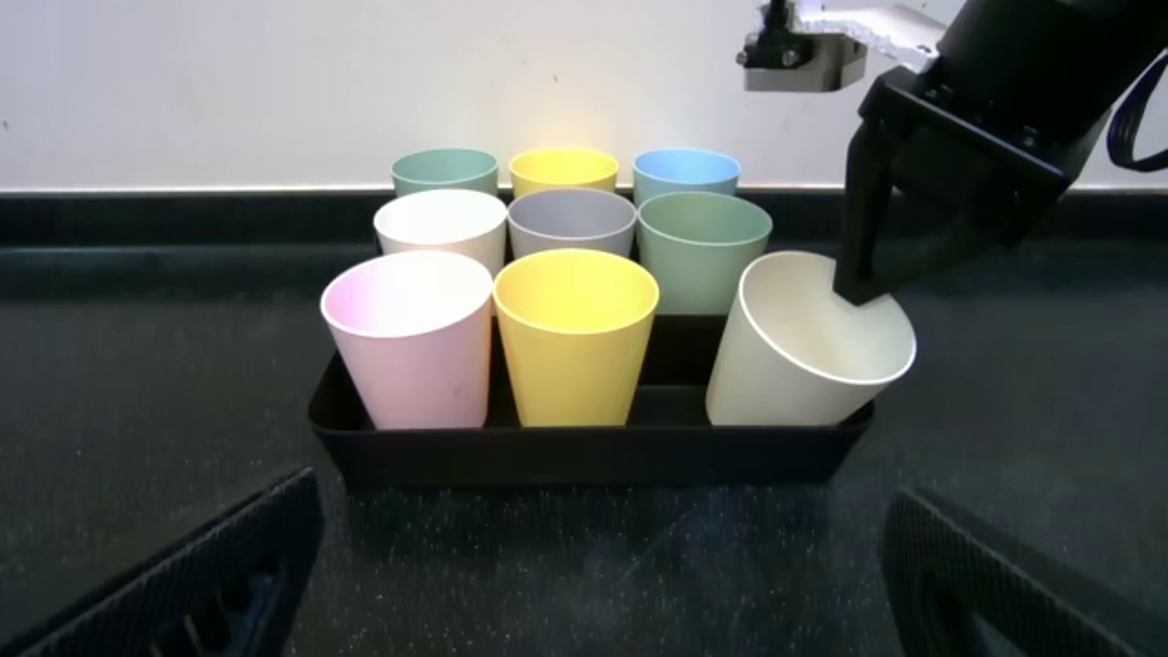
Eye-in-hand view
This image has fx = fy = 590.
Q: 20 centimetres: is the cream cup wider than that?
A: no
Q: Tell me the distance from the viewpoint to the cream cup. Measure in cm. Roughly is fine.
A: 24 centimetres, roughly.
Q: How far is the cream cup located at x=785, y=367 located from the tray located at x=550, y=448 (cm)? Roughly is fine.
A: Around 11 centimetres.
